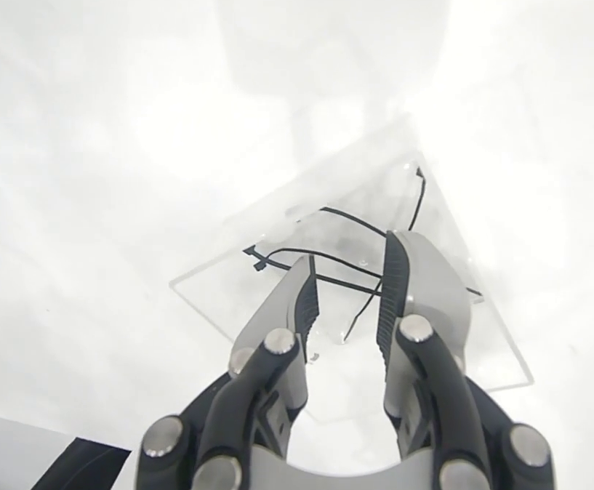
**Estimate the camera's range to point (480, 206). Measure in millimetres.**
about 117 mm

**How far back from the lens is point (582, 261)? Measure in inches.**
about 4.6 in

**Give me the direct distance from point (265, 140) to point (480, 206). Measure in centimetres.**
about 8.7 cm

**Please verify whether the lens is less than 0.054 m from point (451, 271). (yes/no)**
no

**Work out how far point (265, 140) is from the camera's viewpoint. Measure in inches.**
about 5.1 in

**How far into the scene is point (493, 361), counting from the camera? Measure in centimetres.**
about 15.8 cm

